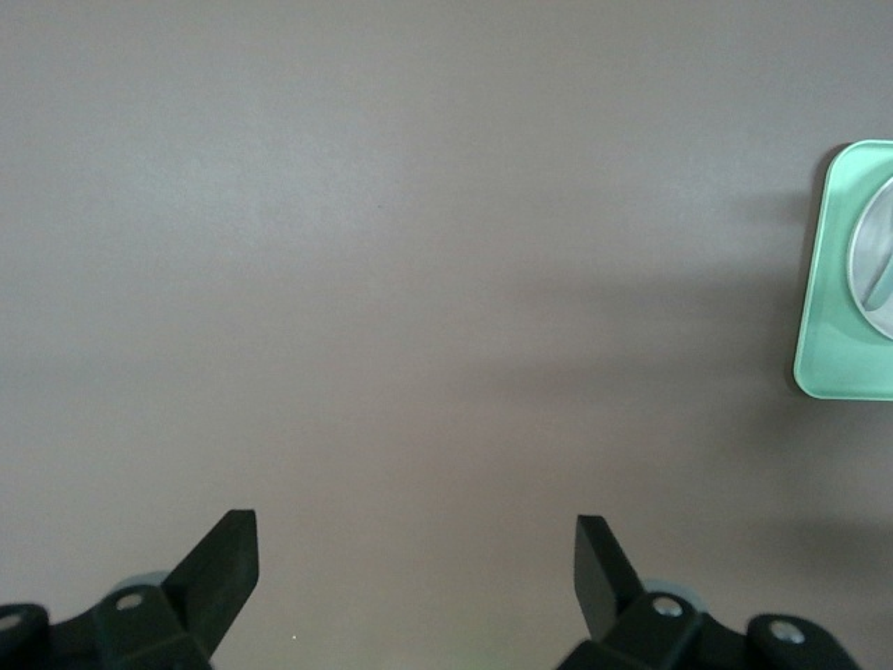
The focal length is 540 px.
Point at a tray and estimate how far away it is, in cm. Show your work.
Position in the image: (839, 300)
Edge pixels: (843, 150), (843, 398)
Apparent span = 398 − 150 = 248 px
True span ≈ 25.9 cm
Depth = focal length × true span ÷ apparent span = 540 × 25.9 ÷ 248 = 56.4 cm
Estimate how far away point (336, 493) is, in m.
0.600
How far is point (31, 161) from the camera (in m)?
0.525
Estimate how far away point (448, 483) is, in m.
0.599
